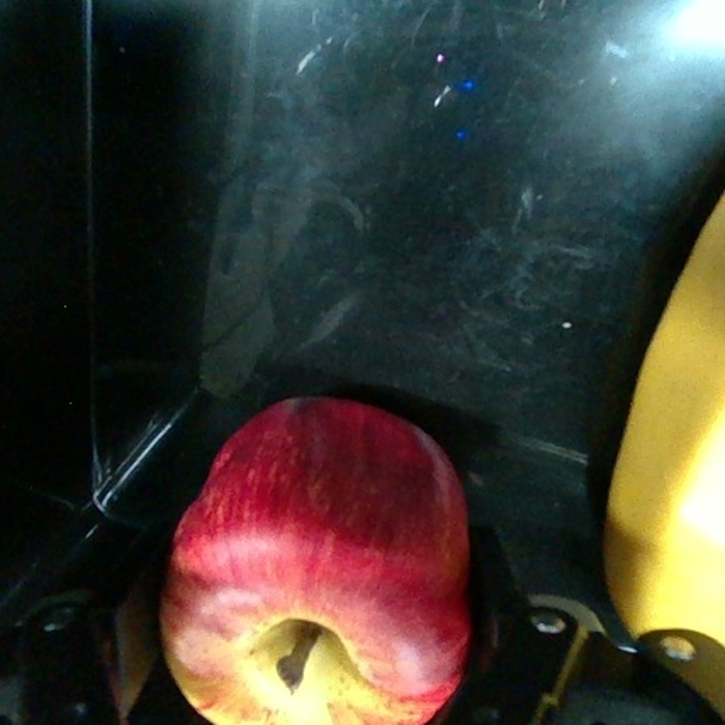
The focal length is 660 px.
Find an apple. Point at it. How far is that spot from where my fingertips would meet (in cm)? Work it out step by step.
Where the fingertips would meet: at (322, 573), depth ≈ 16.4 cm
Apple: at (314, 596), depth ≈ 12.1 cm
Forward = object depth - fingertip depth = 12.1 - 16.4 = -4.3 cm
Right of the fingertips ≈ 0.1 cm
Down from the fingertips ≈ -1.2 cm
Straight-line distance = √(forward² + right² + down²) = √((-4.3)² + 0.1² + (-1.2)²) = 4.5 cm
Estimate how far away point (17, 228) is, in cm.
14.5
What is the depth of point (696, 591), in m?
0.135
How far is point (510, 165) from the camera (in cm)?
14.7
